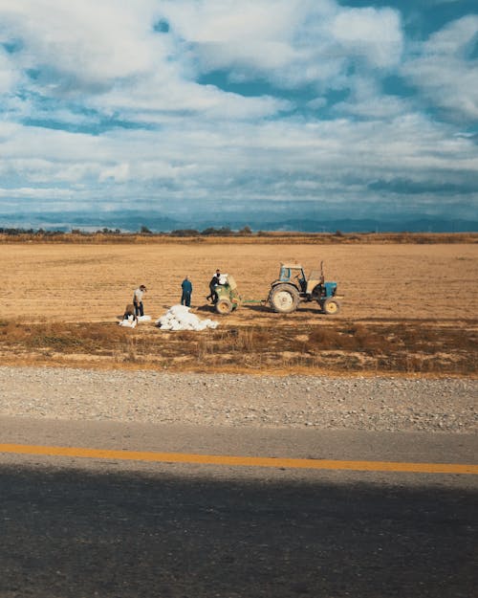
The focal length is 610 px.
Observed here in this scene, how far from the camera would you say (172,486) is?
546 cm

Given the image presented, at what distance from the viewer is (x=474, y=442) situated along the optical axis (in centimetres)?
682

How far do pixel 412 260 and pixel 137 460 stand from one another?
170ft

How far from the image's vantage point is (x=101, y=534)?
15.1 ft

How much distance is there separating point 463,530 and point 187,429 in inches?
137

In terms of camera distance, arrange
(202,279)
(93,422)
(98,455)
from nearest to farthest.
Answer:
(98,455) → (93,422) → (202,279)

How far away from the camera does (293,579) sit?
4051 millimetres

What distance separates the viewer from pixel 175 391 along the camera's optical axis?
9438mm

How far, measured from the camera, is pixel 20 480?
5.55 meters

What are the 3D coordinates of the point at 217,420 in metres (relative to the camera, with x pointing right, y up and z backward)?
(-0.27, -1.52, -7.67)

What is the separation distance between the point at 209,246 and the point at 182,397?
71068 millimetres

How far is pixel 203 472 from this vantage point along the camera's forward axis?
5.80m

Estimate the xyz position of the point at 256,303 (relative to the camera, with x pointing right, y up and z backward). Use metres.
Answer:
(0.73, -0.20, -25.42)

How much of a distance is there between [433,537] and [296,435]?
2.55 meters

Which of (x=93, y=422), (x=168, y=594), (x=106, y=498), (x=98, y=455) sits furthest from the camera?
(x=93, y=422)

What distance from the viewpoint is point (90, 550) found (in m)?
4.37

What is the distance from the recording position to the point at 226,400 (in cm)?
887

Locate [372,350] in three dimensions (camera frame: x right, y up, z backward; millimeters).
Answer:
(3596, -1392, -16531)

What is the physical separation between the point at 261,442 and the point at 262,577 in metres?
2.66

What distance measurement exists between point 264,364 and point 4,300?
18.5 meters

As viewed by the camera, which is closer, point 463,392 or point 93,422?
point 93,422

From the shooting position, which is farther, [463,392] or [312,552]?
[463,392]

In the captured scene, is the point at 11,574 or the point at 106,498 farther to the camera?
the point at 106,498
